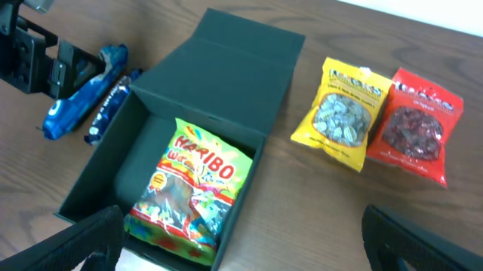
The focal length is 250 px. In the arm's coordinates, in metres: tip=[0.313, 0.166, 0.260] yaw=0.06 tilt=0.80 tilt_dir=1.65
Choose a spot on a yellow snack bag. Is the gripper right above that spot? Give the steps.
Yellow snack bag: pixel (336, 124)
Going straight down, the gripper lands at: (245, 228)
Gap right in the image ≈ 0.137 m
Gap up in the image ≈ 0.146 m
Image right, in the arm's axes = (cos(yaw), sin(yaw)) = (cos(0.06), sin(0.06)) = (0.998, 0.060)
Image up, in the arm's axes = (-sin(yaw), cos(yaw)) = (-0.060, 0.998)
Move = gap right * image right + gap up * image up = 0.137 * (0.998, 0.060) + 0.146 * (-0.060, 0.998) = (0.128, 0.154) m
New position = tip + move = (0.313, 0.166) + (0.128, 0.154) = (0.441, 0.320) m
Length of the move = sqrt(0.128^2 + 0.154^2) = 0.200 m
Lined up (within 0.02 m)? 0.200 >= 0.02, so no
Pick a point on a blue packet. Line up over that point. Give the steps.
Blue packet: pixel (68, 111)
Going straight down, the gripper lands at: (245, 228)
Gap right in the image ≈ -0.271 m
Gap up in the image ≈ 0.168 m
Image right, in the arm's axes = (cos(yaw), sin(yaw)) = (cos(0.06), sin(0.06)) = (0.998, 0.060)
Image up, in the arm's axes = (-sin(yaw), cos(yaw)) = (-0.060, 0.998)
Move = gap right * image right + gap up * image up = -0.271 * (0.998, 0.060) + 0.168 * (-0.060, 0.998) = (-0.281, 0.151) m
New position = tip + move = (0.313, 0.166) + (-0.281, 0.151) = (0.032, 0.317) m
Length of the move = sqrt((-0.281)^2 + 0.151^2) = 0.319 m
Lined up before the move (within 0.02 m)? 0.319 >= 0.02, so no
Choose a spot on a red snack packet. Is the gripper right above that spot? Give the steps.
Red snack packet: pixel (423, 111)
Going straight down, the gripper lands at: (245, 228)
Gap right in the image ≈ 0.270 m
Gap up in the image ≈ 0.164 m
Image right, in the arm's axes = (cos(yaw), sin(yaw)) = (cos(0.06), sin(0.06)) = (0.998, 0.060)
Image up, in the arm's axes = (-sin(yaw), cos(yaw)) = (-0.060, 0.998)
Move = gap right * image right + gap up * image up = 0.270 * (0.998, 0.060) + 0.164 * (-0.060, 0.998) = (0.260, 0.180) m
New position = tip + move = (0.313, 0.166) + (0.260, 0.180) = (0.573, 0.346) m
Length of the move = sqrt(0.260^2 + 0.180^2) = 0.316 m
Lined up (within 0.02 m)? 0.316 >= 0.02, so no
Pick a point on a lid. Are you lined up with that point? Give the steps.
Lid: pixel (223, 75)
Going straight down, the gripper lands at: (245, 228)
Gap right in the image ≈ -0.032 m
Gap up in the image ≈ 0.226 m
Image right, in the arm's axes = (cos(yaw), sin(yaw)) = (cos(0.06), sin(0.06)) = (0.998, 0.060)
Image up, in the arm's axes = (-sin(yaw), cos(yaw)) = (-0.060, 0.998)
Move = gap right * image right + gap up * image up = -0.032 * (0.998, 0.060) + 0.226 * (-0.060, 0.998) = (-0.045, 0.224) m
New position = tip + move = (0.313, 0.166) + (-0.045, 0.224) = (0.268, 0.390) m
Length of the move = sqrt((-0.045)^2 + 0.224^2) = 0.228 m
Lined up (within 0.02 m)? 0.228 >= 0.02, so no
